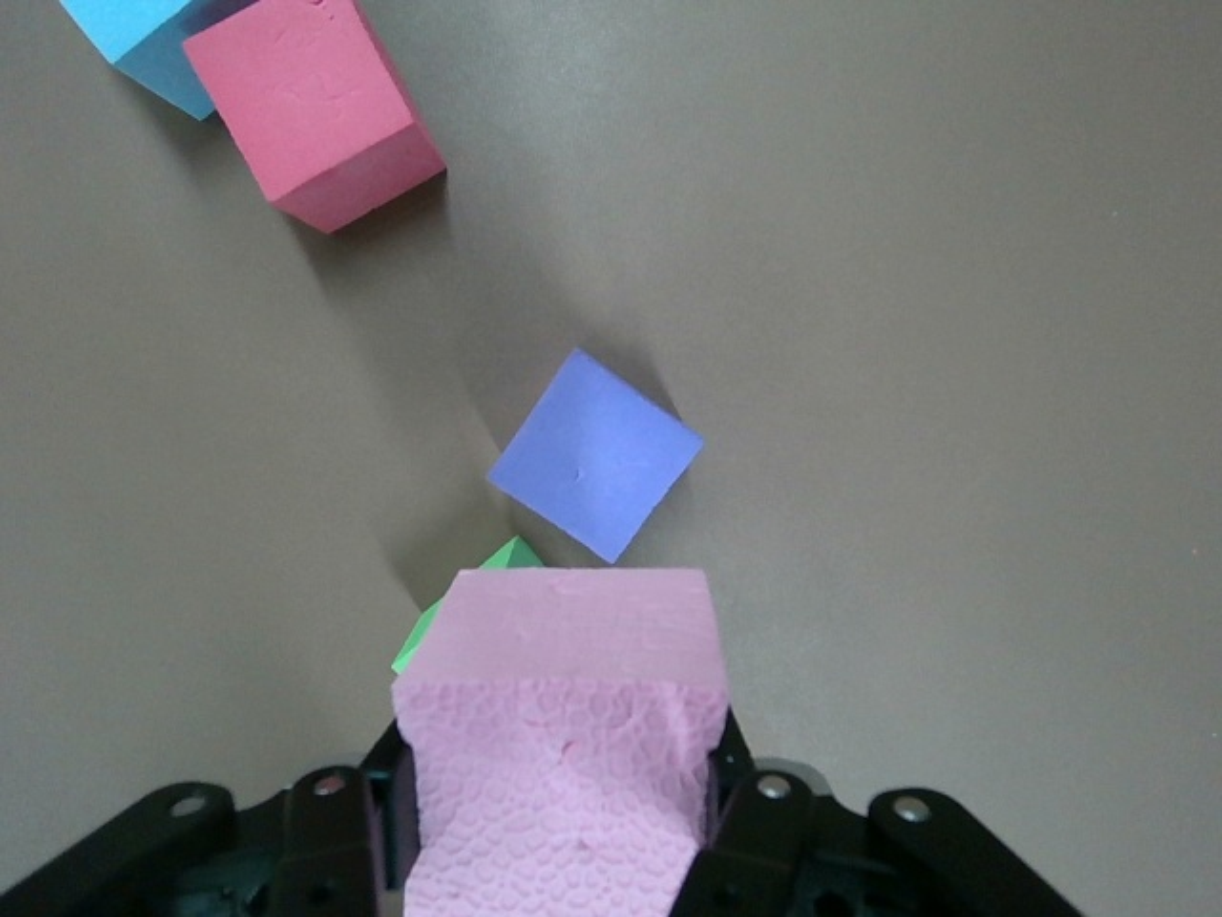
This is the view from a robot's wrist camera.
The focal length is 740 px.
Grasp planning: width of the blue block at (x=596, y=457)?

about 5.8 centimeters

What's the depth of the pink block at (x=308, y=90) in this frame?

about 25.5 centimeters

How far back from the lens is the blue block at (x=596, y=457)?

about 28.0 centimeters

